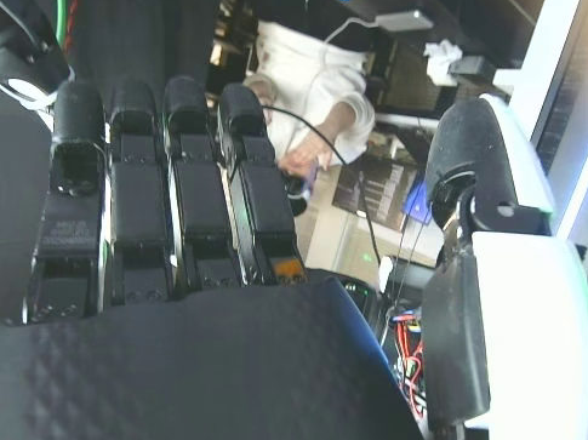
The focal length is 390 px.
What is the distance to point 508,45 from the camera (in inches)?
38.92

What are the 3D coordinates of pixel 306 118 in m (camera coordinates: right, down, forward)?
(0.043, -0.355, 1.380)

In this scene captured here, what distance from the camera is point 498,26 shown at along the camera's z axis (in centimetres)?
93.4

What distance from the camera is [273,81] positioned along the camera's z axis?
52.08 inches

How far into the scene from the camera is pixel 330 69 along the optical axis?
1.315 m

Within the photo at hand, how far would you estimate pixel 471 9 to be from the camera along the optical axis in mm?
861

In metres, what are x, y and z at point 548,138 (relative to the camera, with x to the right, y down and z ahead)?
(0.268, -0.086, 0.404)

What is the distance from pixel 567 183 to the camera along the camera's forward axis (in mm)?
386

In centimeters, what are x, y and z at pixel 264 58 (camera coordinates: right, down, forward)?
(-9.8, -54.2, 133.1)

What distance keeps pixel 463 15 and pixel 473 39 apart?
0.300 feet

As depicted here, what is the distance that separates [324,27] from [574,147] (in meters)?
1.026

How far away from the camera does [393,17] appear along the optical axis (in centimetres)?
91.2

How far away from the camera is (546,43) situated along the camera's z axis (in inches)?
18.12

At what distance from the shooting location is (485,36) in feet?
3.092

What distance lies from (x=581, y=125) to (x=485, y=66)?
0.729 meters
